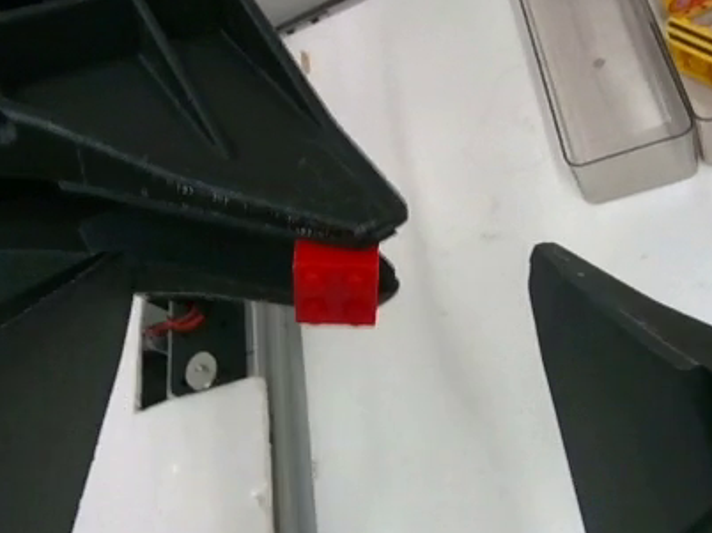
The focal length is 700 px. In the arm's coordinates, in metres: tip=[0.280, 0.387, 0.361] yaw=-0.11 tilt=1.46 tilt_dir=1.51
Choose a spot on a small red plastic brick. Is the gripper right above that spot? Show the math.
Small red plastic brick: pixel (335, 282)
Where the gripper would land: (329, 261)
Error right in the picture ≈ 0.007 m
Error up in the picture ≈ -0.010 m
Picture right, in the arm's axes = (cos(yaw), sin(yaw)) = (cos(-0.11), sin(-0.11)) = (0.994, -0.110)
Picture up, in the arm's axes = (-sin(yaw), cos(yaw)) = (0.110, 0.994)
Move = error right * picture right + error up * picture up = 0.007 * (0.994, -0.110) + (-0.010) * (0.110, 0.994) = (0.006, -0.011) m
Target = tip + move = (0.280, 0.387) + (0.006, -0.011) = (0.286, 0.376) m
Length of the move = sqrt(0.006^2 + (-0.011)^2) = 0.013 m
Lined up (within 0.02 m)? 0.013 < 0.02, so yes
